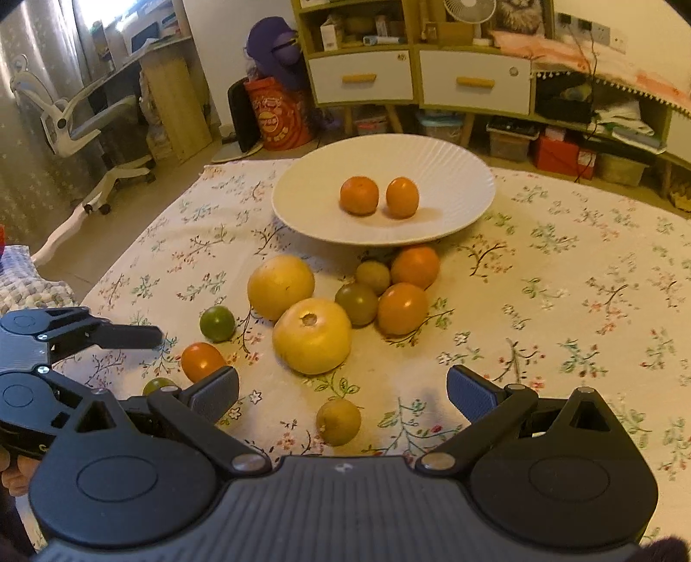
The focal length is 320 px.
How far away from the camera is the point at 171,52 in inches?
46.48

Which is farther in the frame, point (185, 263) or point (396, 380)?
point (185, 263)

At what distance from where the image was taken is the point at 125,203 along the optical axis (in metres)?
1.40

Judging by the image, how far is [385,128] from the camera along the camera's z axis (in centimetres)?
110.8

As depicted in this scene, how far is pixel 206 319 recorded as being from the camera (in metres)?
0.23

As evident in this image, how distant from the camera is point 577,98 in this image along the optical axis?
0.65 meters

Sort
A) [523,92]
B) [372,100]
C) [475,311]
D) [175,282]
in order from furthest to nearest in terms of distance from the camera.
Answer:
1. [372,100]
2. [523,92]
3. [175,282]
4. [475,311]

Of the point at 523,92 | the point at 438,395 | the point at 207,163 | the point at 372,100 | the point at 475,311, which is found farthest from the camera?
the point at 207,163

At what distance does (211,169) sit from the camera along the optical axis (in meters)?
0.46

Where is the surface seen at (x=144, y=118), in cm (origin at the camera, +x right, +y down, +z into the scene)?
(-112.0, -98.6, 135.8)

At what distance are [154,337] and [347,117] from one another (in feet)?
3.74

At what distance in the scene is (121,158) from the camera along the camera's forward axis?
1530 millimetres

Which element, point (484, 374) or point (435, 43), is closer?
point (484, 374)

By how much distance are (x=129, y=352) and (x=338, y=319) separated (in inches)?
7.90

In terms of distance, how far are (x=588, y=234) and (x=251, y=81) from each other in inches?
53.60

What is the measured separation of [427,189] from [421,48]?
82.9 cm

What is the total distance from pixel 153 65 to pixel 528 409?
1901 mm

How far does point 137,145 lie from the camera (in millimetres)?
1558

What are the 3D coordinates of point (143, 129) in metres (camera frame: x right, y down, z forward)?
(-1.170, -0.964, 1.441)

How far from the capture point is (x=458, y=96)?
859 mm

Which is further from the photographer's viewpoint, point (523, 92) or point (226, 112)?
point (226, 112)

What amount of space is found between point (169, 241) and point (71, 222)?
184.6 centimetres

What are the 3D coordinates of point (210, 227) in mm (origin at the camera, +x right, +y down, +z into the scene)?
(-152, -76, 343)
